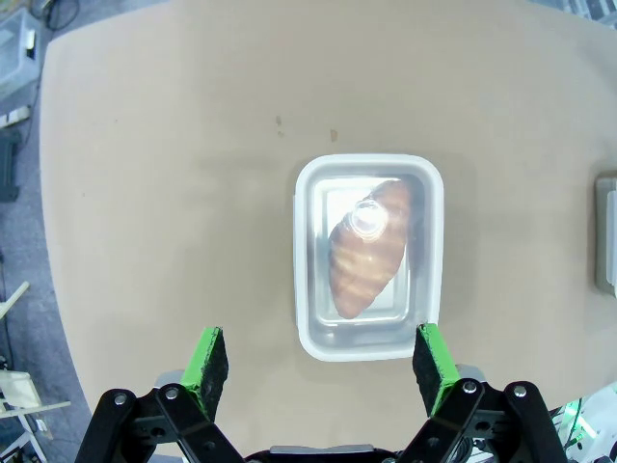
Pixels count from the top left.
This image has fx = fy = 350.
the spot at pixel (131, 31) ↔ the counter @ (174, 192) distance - 21.0 cm
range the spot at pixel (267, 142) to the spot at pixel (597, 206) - 43.2 cm
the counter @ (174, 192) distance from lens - 35.4 cm
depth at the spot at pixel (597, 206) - 35.2 cm
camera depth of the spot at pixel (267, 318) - 37.3 cm
